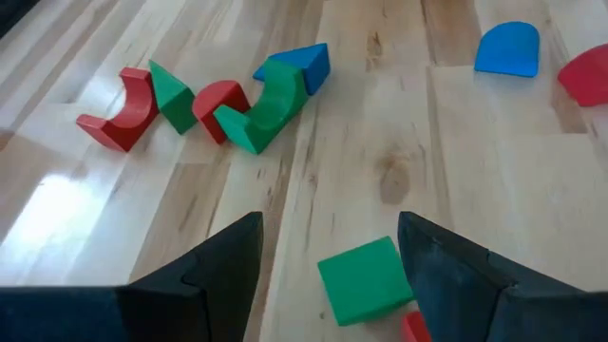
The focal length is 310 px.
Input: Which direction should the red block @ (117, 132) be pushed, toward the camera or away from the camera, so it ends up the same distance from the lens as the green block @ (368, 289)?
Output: Toward the camera.
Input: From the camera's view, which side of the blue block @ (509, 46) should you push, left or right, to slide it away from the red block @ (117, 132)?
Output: Left.
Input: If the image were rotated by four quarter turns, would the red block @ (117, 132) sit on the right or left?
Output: Left.
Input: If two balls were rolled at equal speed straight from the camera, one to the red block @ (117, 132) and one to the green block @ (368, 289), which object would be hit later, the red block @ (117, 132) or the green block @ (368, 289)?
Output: The red block.
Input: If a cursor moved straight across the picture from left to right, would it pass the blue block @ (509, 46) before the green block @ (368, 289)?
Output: No.
